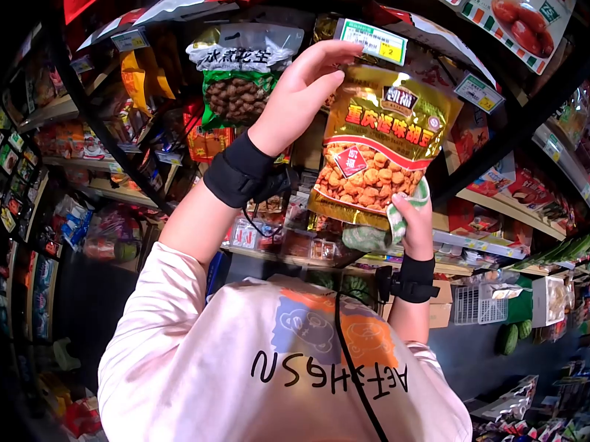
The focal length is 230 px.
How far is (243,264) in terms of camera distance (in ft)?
4.65

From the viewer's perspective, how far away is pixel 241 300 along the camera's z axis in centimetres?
25.9

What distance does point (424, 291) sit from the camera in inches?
13.43

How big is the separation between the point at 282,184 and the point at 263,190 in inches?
0.99

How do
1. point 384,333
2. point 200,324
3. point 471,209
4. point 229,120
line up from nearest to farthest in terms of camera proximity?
point 200,324 → point 384,333 → point 229,120 → point 471,209

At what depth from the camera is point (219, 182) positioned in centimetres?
25.0

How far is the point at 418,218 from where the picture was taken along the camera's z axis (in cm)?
30.4

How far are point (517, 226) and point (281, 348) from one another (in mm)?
1035

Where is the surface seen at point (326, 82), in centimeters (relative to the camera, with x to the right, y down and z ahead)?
(2.8, -13.6, 19.0)

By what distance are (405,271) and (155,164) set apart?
2.929 feet

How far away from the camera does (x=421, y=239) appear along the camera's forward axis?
0.31 metres

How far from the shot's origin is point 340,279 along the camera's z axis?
1.31 metres

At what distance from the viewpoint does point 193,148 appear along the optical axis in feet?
2.31

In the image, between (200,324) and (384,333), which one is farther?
(384,333)

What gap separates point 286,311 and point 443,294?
1461 millimetres

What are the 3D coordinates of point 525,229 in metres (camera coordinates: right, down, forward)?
(1.019, 0.028, 0.615)

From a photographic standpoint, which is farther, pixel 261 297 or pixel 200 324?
pixel 261 297

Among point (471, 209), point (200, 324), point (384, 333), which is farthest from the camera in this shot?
point (471, 209)

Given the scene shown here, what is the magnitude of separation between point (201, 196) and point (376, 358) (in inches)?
11.08

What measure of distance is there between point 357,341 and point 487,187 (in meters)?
0.43

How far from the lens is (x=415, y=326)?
1.144 ft

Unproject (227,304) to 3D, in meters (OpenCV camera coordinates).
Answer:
(-0.082, 0.100, 0.253)

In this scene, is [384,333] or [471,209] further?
[471,209]
